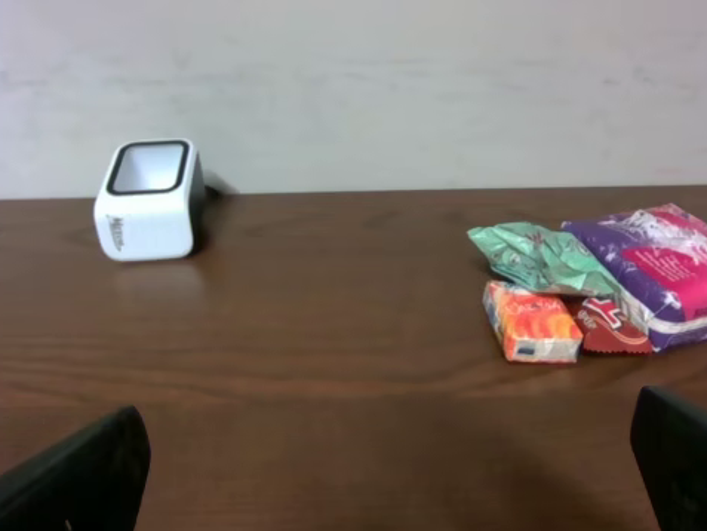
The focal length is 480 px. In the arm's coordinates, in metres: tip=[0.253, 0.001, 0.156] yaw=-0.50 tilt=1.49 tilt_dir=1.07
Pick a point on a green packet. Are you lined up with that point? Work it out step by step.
Green packet: at (538, 257)
Going straight down, the gripper lands: below the image
Gap right in the image ≈ 0.122 m
Gap up in the image ≈ 0.265 m
Image right, in the arm's axes = (cos(yaw), sin(yaw)) = (cos(-0.50), sin(-0.50)) = (0.878, -0.479)
Image up, in the arm's axes = (-sin(yaw), cos(yaw)) = (0.479, 0.878)
Move = gap right × image right + gap up × image up = 0.122 × (0.878, -0.479) + 0.265 × (0.479, 0.878) = (0.234, 0.174) m
Target = tip + move = (0.253, 0.001) + (0.234, 0.174) = (0.487, 0.175) m
Length of the move = √(0.234² + 0.174²) = 0.292 m
Lined up (within 0.02 m)? 0.292 ≥ 0.02, so no
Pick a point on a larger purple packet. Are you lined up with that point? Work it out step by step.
Larger purple packet: at (706, 288)
Going straight down, the gripper lands: below the image
Gap right in the image ≈ 0.226 m
Gap up in the image ≈ 0.218 m
Image right, in the arm's axes = (cos(yaw), sin(yaw)) = (cos(-0.50), sin(-0.50)) = (0.878, -0.479)
Image up, in the arm's axes = (-sin(yaw), cos(yaw)) = (0.479, 0.878)
Move = gap right × image right + gap up × image up = 0.226 × (0.878, -0.479) + 0.218 × (0.479, 0.878) = (0.303, 0.083) m
Target = tip + move = (0.253, 0.001) + (0.303, 0.083) = (0.556, 0.084) m
Length of the move = √(0.303² + 0.083²) = 0.314 m
Lined up (within 0.02 m)? 0.314 ≥ 0.02, so no
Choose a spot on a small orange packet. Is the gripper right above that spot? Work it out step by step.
Small orange packet: at (538, 332)
Going straight down, the gripper lands: below the image
Gap right in the image ≈ 0.109 m
Gap up in the image ≈ 0.203 m
Image right, in the arm's axes = (cos(yaw), sin(yaw)) = (cos(-0.50), sin(-0.50)) = (0.878, -0.479)
Image up, in the arm's axes = (-sin(yaw), cos(yaw)) = (0.479, 0.878)
Move = gap right × image right + gap up × image up = 0.109 × (0.878, -0.479) + 0.203 × (0.479, 0.878) = (0.193, 0.126) m
Target = tip + move = (0.253, 0.001) + (0.193, 0.126) = (0.446, 0.127) m
Length of the move = √(0.193² + 0.126²) = 0.230 m
Lined up (within 0.02 m)? 0.230 ≥ 0.02, so no
